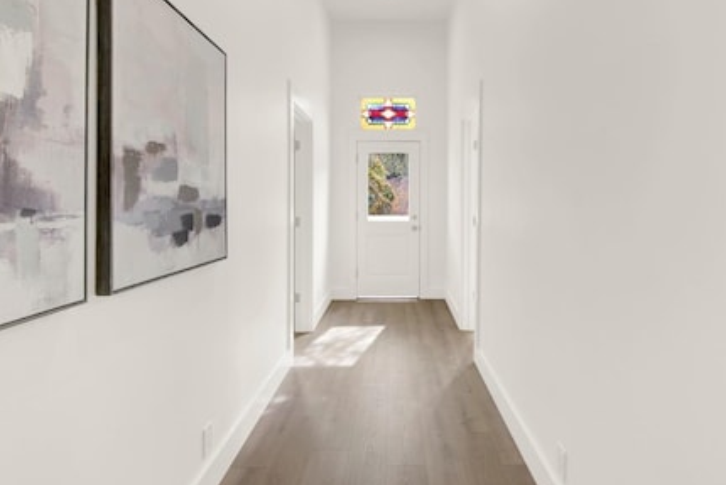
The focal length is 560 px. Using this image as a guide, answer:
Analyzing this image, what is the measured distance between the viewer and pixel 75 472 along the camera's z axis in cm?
147

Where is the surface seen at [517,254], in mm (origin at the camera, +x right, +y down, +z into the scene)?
(810, 59, 2877)

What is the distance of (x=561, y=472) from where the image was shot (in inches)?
84.8

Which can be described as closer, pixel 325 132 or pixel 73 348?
pixel 73 348

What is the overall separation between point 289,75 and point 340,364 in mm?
2180

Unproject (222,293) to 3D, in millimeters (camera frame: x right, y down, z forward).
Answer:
(-622, 220, 2567)

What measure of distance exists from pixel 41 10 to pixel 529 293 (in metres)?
2.19

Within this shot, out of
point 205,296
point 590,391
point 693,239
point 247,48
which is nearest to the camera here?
point 693,239

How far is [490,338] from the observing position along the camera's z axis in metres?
3.76

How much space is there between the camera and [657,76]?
132cm

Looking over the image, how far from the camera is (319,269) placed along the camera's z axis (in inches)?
229

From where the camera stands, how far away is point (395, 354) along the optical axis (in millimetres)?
4537

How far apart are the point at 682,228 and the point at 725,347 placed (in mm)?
282

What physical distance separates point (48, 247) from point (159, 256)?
1.86 feet

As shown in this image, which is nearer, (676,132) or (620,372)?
(676,132)

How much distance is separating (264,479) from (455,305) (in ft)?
11.3

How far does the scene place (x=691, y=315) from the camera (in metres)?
1.19

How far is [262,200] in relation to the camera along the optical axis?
10.7 ft

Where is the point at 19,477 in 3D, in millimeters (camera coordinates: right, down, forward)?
(-709, 483, 1254)

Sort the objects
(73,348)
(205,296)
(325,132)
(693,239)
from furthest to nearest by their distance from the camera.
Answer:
(325,132)
(205,296)
(73,348)
(693,239)

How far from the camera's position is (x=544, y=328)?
2384 millimetres

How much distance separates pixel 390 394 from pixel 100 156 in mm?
2622

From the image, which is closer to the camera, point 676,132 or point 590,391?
point 676,132
